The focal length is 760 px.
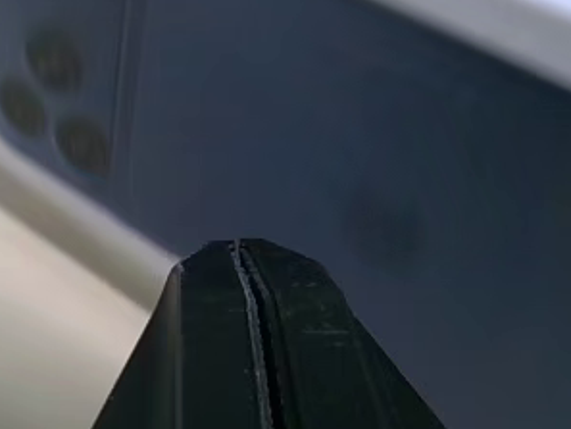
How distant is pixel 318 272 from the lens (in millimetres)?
82

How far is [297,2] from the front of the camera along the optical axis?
0.425ft

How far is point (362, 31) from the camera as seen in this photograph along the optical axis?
126 mm

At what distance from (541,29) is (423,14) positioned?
0.055 feet

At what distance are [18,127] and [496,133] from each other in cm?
12.5

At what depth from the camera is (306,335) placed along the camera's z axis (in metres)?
0.07

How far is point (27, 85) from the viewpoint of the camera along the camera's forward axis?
0.18m

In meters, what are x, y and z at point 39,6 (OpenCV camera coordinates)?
(-0.055, -0.047, 0.164)

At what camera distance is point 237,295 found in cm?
7.6

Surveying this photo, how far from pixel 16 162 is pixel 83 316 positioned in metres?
0.05

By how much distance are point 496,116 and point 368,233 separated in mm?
33

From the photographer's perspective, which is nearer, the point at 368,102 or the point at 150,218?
the point at 368,102

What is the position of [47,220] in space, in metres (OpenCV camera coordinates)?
(-0.071, 0.002, 0.219)

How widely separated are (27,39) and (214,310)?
12.3cm

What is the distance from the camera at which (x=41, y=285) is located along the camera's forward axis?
0.20 metres

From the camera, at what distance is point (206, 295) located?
76mm

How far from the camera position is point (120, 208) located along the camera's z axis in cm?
18.4

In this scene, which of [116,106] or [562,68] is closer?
[562,68]

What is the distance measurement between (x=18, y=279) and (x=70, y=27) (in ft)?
0.24

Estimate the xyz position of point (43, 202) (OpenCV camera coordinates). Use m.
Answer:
(-0.074, -0.003, 0.225)
